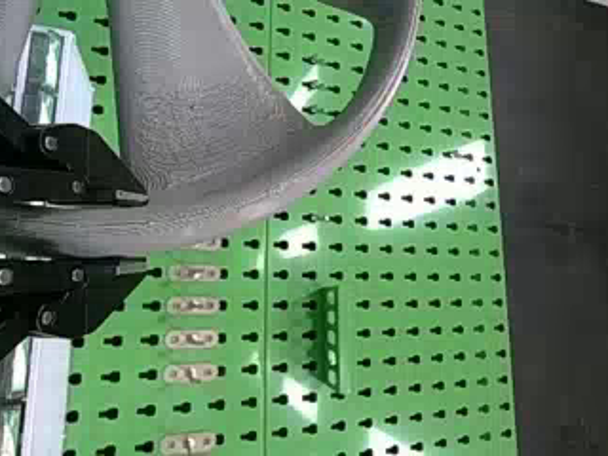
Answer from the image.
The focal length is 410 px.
Q: From where this photo was taken, how far away is the point at (398,244)? Tell me briefly.
A: It's 761 millimetres away.
Q: camera to the point at (335,42) distance pls
Tell me briefly.
A: 800 millimetres.
Q: is the point at (496,156) closer than 1700 millimetres to the camera
A: Yep
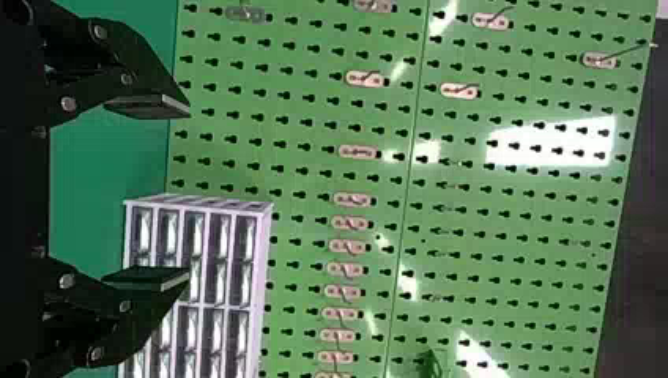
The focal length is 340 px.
Q: From where this photo was taken, how far away is the point at (350,230)? Tell me briefly.
A: It's 722 millimetres away.
Q: camera to the point at (475,128) distance pls
Tell me briefly.
A: 719 millimetres.
Q: is the point at (449,93) closer than 1500 millimetres to the camera
A: Yep
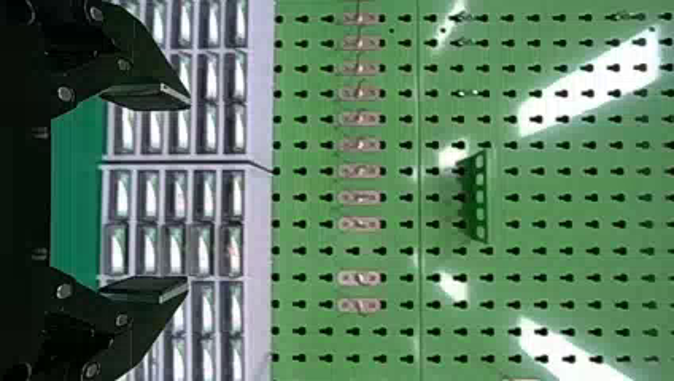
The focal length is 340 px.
Q: From where this photo was taken, how far away is the point at (221,88)? Tell me briefly.
A: It's 506 millimetres away.
Q: camera to the point at (453,121) distance pls
Tell me briefly.
A: 675 millimetres.
Q: is the point at (406,188) closer than 370 millimetres to the camera
A: Nope
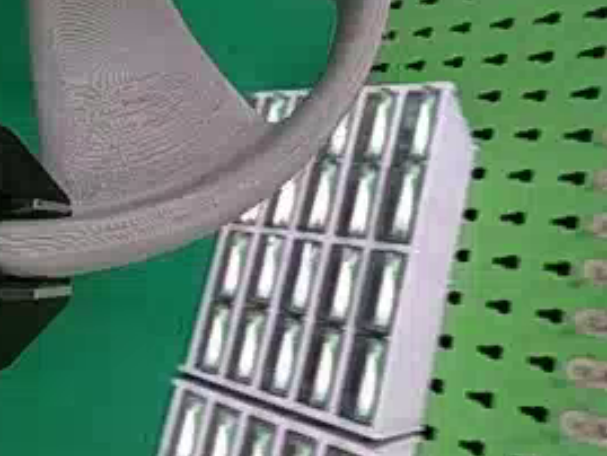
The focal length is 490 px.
Q: From where this photo was taken, how far away is the point at (391,39)? Tell me briefly.
A: It's 711 millimetres away.
Q: camera to the point at (186,154) distance pls
Tell me briefly.
A: 153 millimetres.
Q: is the point at (163,123) closer than 62 millimetres to the camera
A: Nope
